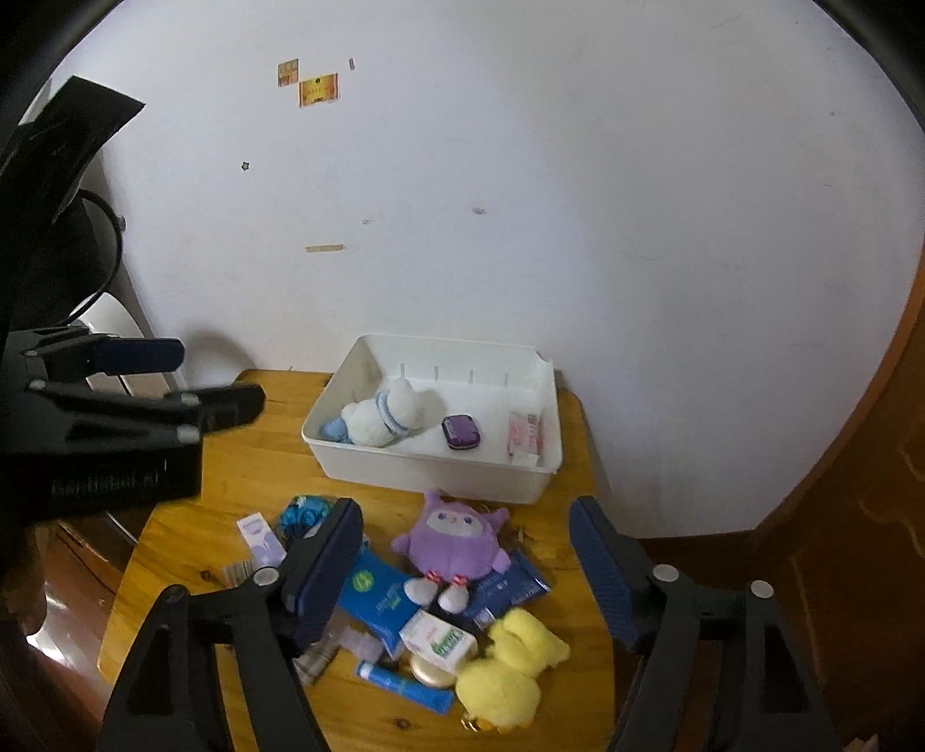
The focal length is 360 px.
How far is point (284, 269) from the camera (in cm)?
45.7
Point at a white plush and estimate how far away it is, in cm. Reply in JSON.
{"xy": [385, 417], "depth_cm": 42.5}
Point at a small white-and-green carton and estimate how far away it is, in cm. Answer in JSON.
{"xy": [440, 640], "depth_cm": 24.4}
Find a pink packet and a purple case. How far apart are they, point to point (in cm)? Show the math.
Pink packet: at (525, 437), depth ≈ 46.0 cm
Purple case: at (461, 432), depth ≈ 45.8 cm
Difference in the image plane ≈ 8.3 cm
Depth difference = 46.0 - 45.8 = 0.2 cm
Straight-line distance = sqrt(difference in the image plane^2 + depth difference^2) = sqrt(8.3^2 + 0.2^2) = 8.3 cm
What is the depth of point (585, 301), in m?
0.451
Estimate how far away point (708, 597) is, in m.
0.066
